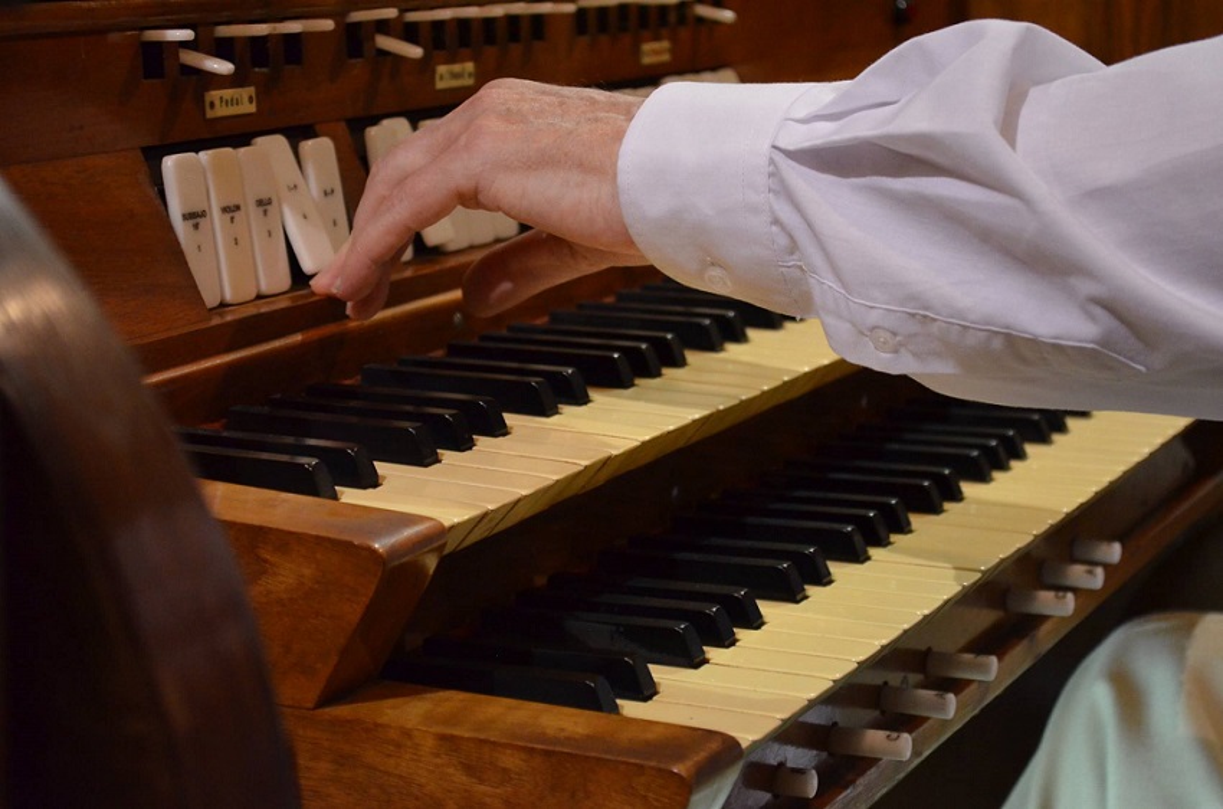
Distance of the shirt cuff from the lens? Reply in plain English.
0.913 meters or so.
Distance of the black organ key at (507, 680) from the lens? Reply in plain English.
0.898 meters or so.
Distance of point (734, 398) from the lens? Reply in plain English.
1.063 meters or so.
Distance of point (615, 203) from the lens? Reply in plain English.
0.938 meters or so.
Distance of point (675, 49) from the lens? Reply in plain English.
1.348 meters or so.
